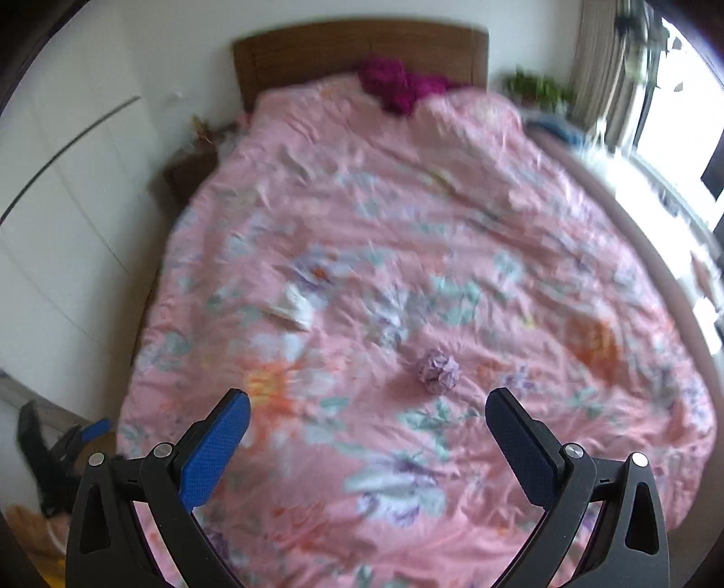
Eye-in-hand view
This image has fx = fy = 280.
Input: Hey, which is nearer the camera, the crumpled white tissue near (297,306) or the point at (411,253)?
Output: The crumpled white tissue near (297,306)
Input: For my depth test, please say which of the crumpled purple paper ball near (437,370) and the pink floral duvet near (498,253) is the farther object.
Output: The pink floral duvet
Input: Okay, the point at (549,185) versus the point at (310,527): which one's closer to the camera?
Output: The point at (310,527)
Input: The point at (552,301) is less than 9 inches from camera, true? (yes/no)
Output: No
Input: is the point at (412,291) further away than 30 inches from cam
(yes/no)
Output: No
